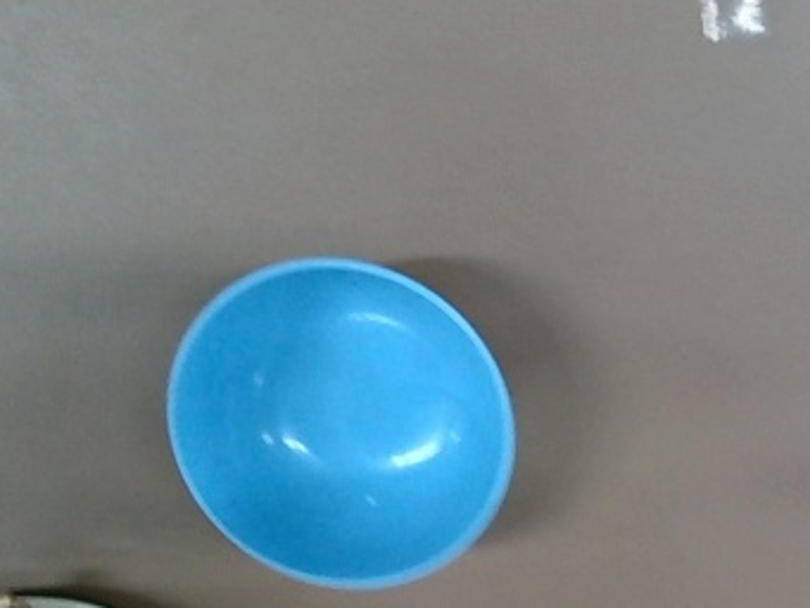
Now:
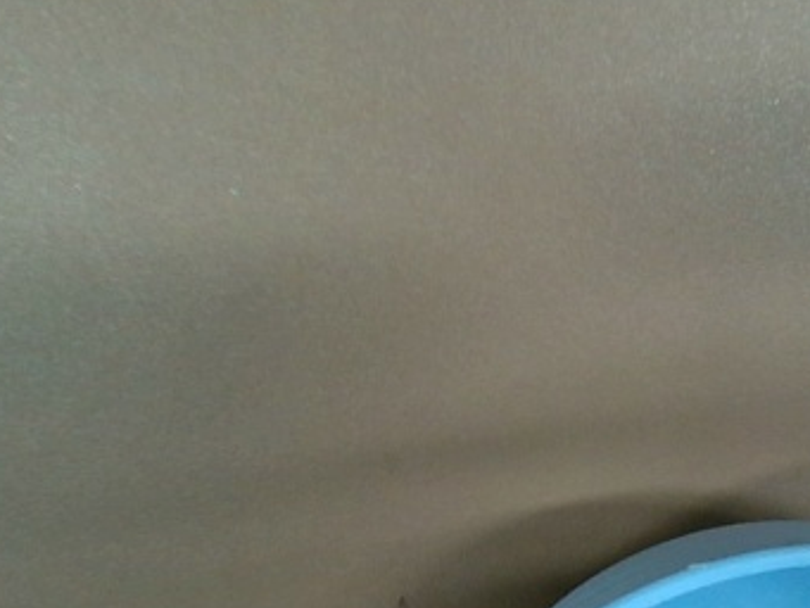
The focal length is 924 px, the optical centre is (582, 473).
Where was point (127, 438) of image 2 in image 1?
[82, 203]
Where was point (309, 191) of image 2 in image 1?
[171, 95]
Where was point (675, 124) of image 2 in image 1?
[339, 82]
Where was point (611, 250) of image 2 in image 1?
[309, 138]
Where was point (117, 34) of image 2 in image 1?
[91, 16]
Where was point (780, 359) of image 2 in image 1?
[391, 201]
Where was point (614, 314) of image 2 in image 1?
[310, 170]
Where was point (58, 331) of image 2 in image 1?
[55, 148]
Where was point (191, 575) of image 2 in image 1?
[107, 276]
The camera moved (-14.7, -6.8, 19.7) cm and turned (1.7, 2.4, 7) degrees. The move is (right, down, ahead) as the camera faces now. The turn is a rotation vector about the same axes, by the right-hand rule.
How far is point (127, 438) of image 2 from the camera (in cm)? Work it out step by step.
In image 1: (82, 203)
Lens distortion: small
Corrected for the turn = (82, 203) rotated by (-1.7, -2.4, -7) degrees = (6, 292)
Parallax in y = 292 - 438 = -146 px
Pixels from centre = 292 - 473 = -181 px
Depth = (focal length * move down - pixels from centre * move ahead) / parallax = (924 * (-6.8) - (-181) * 19.7) / (-146) = (-6283.2 - (-3565.7)) / (-146) = -2717.5 / (-146) = 18.6 cm
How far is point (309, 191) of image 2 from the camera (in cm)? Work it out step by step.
In image 1: (171, 95)
Lens distortion: small
Corrected for the turn = (171, 95) rotated by (-1.7, -2.4, -7) degrees = (86, 175)
Parallax in x = 86 - 309 = -223 px
Pixels from centre = 86 - 582 = -496 px
Depth = (focal length * move right - pixels from centre * move ahead) / parallax = (924 * (-14.7) - (-496) * 19.7) / (-223) = (-13582.8 - (-9771.2)) / (-223) = -3811.6 / (-223) = 17.1 cm
